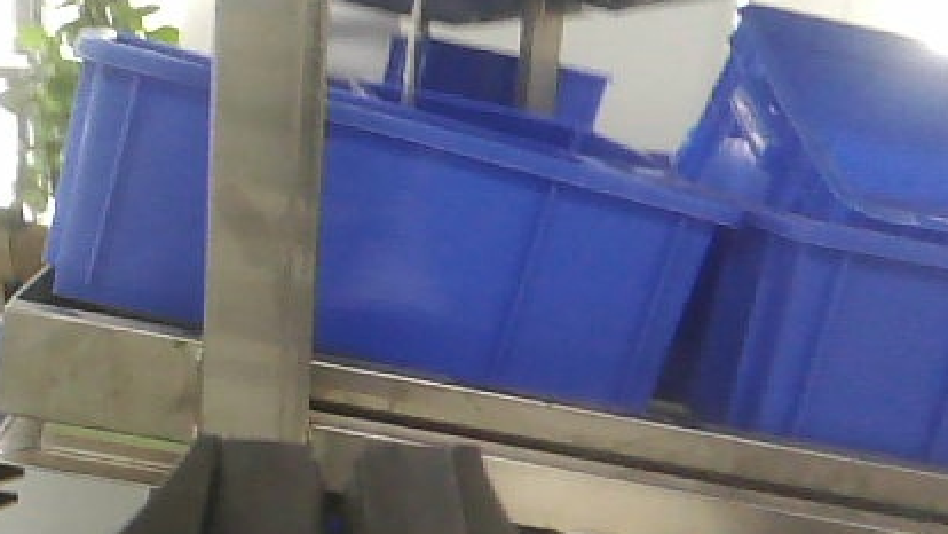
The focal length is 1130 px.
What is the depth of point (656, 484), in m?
0.71
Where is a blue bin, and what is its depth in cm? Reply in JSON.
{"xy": [862, 338], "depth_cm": 76.1}
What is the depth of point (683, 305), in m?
0.81
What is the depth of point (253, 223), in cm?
64.4
